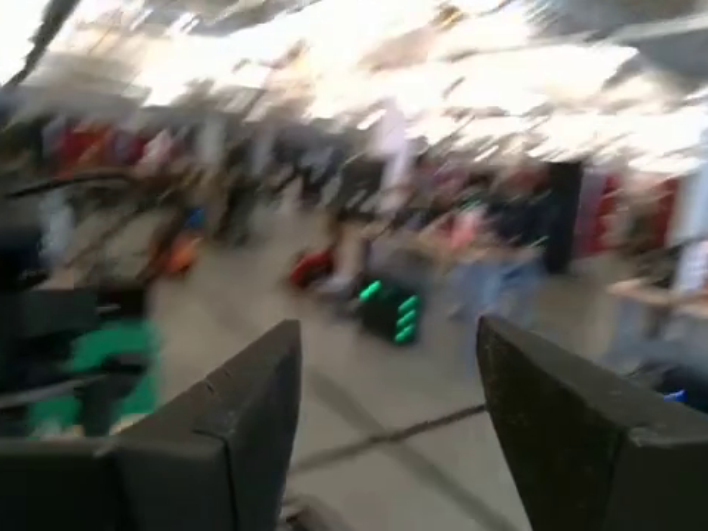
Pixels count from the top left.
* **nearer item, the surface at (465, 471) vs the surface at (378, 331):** the surface at (465, 471)
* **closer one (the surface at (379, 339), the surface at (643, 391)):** the surface at (643, 391)
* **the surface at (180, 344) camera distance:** 3.35 m
